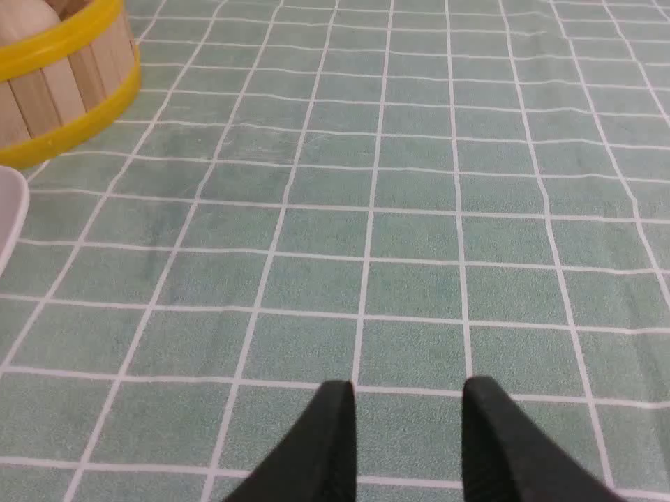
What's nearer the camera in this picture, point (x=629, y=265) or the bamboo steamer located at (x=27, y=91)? point (x=629, y=265)
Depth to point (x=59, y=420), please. approx. 25.9 centimetres
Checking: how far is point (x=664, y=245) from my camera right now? approx. 32.6 centimetres
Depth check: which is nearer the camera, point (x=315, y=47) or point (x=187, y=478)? point (x=187, y=478)
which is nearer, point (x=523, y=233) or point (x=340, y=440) point (x=340, y=440)
